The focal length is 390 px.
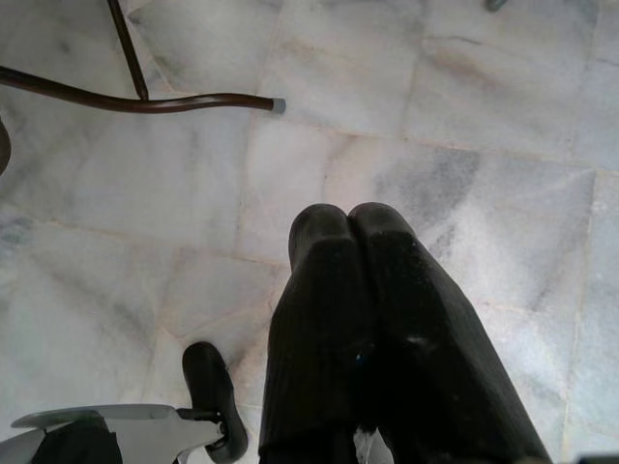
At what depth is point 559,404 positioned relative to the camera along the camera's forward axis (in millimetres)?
595

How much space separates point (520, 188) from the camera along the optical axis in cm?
64.1

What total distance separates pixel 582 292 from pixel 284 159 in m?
0.531

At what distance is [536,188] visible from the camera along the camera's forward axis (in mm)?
639

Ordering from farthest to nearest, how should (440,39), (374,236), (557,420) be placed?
(440,39)
(557,420)
(374,236)

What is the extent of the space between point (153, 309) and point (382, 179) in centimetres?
45.9

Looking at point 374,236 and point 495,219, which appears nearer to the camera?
point 374,236

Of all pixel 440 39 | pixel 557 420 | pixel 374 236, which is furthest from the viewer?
pixel 440 39

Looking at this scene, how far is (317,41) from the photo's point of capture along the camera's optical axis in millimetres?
736

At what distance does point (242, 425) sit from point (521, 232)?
1.787 ft

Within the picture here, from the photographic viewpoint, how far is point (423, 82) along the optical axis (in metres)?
0.692

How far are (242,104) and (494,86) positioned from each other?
0.436 meters

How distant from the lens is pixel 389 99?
0.696 meters

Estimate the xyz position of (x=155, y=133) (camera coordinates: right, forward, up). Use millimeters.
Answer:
(-293, 751, 184)

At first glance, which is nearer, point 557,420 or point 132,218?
point 557,420

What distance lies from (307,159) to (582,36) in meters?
0.516

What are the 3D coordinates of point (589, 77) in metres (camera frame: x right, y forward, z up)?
(0.473, 0.654, 0.256)

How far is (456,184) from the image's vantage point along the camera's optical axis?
2.151 ft

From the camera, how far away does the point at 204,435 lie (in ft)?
1.742

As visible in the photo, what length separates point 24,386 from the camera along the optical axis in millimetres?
701

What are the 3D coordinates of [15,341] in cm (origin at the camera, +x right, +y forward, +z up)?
(-53.3, 71.6, -20.4)

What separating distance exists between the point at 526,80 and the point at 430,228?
30.7 cm
